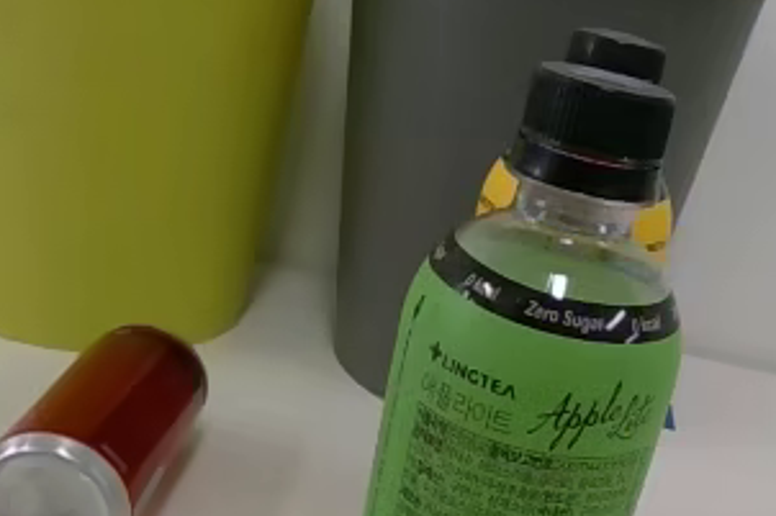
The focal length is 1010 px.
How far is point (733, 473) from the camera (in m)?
0.527
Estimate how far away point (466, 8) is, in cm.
40.9
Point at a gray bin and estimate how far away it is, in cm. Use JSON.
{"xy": [448, 44], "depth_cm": 41.9}
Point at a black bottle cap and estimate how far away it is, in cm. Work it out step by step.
Position in the image: (615, 137)
Edge pixels: (525, 114), (665, 149)
Apparent size = sqrt((665 - 525)**2 + (149 - 114)**2) = 144 px
True size ~ 2.9 cm
Distance = focal length * true size / apparent size = 1010 * 2.9 / 144 = 20.3 cm
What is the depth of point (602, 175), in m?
0.194
